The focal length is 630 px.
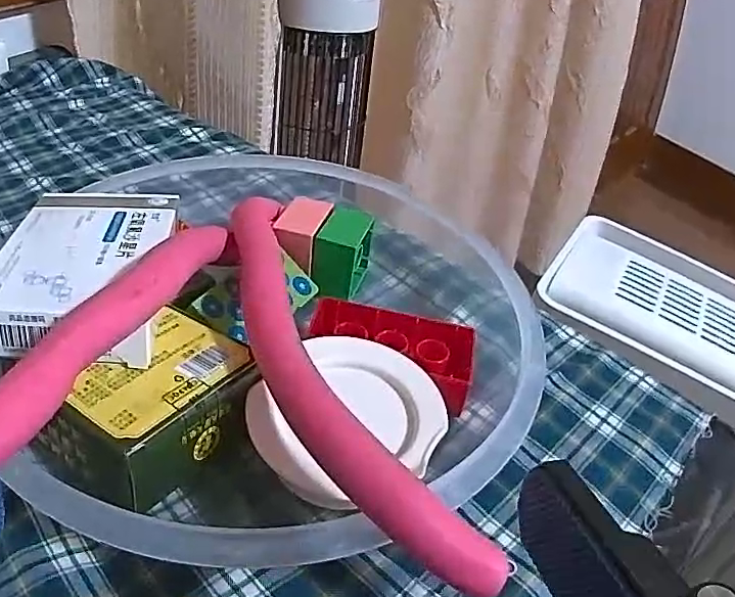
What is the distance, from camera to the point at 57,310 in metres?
0.174

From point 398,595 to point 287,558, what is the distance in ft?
0.159

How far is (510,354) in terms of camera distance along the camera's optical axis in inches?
9.54

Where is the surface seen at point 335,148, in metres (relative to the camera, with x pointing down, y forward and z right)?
(-0.173, 0.714, -0.034)

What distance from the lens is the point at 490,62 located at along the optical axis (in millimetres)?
1066

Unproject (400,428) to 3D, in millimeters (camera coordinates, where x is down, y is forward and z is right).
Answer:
(43, 207, 11)

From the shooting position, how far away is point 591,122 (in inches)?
51.21

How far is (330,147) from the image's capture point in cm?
70.8

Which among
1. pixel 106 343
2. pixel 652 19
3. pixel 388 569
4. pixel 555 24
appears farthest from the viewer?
pixel 652 19

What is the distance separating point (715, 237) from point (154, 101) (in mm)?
2171

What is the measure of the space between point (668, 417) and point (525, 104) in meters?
1.043

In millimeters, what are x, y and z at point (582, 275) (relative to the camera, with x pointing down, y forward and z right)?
(-21, 572, 204)

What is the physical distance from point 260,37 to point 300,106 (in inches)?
4.84

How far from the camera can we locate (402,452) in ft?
0.646

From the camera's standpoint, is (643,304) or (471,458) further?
(643,304)

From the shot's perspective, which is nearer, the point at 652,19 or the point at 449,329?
the point at 449,329

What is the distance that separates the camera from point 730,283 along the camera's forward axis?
1.982 ft

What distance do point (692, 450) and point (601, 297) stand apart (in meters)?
0.333

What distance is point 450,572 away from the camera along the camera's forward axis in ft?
0.479

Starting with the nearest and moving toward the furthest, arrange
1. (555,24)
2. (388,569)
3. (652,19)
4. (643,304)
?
(388,569) → (643,304) → (555,24) → (652,19)

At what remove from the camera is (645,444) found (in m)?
0.231

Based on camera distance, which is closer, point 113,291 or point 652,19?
point 113,291

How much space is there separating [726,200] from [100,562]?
2.609 meters
